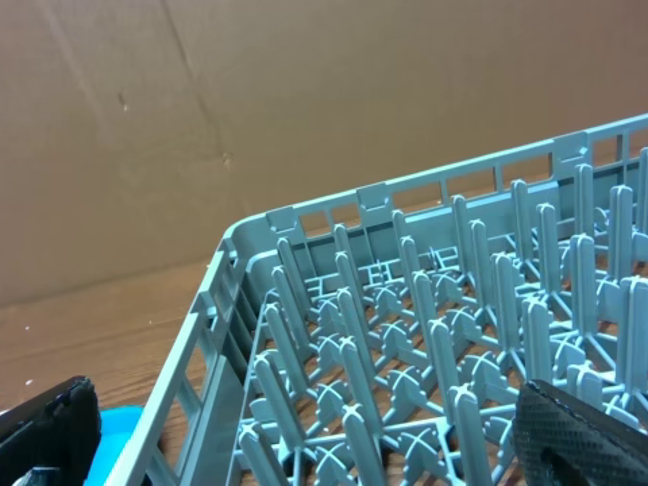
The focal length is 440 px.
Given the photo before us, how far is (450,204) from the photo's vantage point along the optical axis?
441mm

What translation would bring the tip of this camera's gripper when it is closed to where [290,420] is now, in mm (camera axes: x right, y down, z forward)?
(-17, 79, 185)

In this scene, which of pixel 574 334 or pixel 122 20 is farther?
pixel 122 20

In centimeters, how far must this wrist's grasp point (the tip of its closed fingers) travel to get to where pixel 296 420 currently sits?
20.9

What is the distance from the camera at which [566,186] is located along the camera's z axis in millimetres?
428

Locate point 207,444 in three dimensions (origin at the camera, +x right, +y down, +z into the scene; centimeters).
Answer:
(-7.2, 12.4, 26.6)

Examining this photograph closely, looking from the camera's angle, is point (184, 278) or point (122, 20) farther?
point (184, 278)

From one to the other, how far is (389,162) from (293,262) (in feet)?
0.714

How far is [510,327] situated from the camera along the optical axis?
1.053ft

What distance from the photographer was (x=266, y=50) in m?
0.532

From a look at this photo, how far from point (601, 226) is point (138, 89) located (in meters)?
0.550

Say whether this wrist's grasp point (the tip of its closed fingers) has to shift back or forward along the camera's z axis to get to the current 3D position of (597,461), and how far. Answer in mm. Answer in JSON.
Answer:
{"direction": "back", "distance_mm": 24}

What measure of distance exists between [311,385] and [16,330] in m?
0.502

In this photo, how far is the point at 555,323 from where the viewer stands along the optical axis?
0.349 metres

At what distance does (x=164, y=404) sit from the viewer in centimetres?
24.1

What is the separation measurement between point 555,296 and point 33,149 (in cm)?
65.8

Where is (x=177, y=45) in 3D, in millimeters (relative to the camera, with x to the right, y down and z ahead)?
(-181, -244, 529)

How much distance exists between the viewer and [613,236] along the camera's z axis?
34.5 cm

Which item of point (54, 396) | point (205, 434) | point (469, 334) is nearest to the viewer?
point (54, 396)

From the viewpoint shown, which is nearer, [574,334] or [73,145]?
[574,334]

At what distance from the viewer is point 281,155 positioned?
1.938ft

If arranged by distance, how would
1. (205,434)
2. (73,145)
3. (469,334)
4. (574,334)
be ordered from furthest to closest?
(73,145) → (469,334) → (574,334) → (205,434)

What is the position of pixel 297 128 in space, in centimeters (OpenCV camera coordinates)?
(-3.5, -15.0, 57.5)

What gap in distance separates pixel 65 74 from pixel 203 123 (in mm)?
184

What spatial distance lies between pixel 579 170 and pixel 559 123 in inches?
7.65

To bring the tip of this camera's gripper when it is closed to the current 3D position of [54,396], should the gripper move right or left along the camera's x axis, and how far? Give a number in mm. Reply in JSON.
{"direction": "left", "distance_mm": 46}

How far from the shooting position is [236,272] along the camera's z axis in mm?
424
